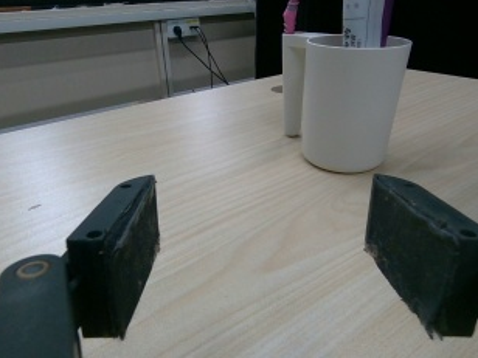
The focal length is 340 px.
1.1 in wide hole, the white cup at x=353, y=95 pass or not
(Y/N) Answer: N
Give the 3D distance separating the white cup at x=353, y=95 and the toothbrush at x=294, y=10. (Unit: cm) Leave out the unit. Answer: 10.7
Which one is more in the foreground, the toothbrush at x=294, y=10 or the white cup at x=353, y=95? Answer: white cup
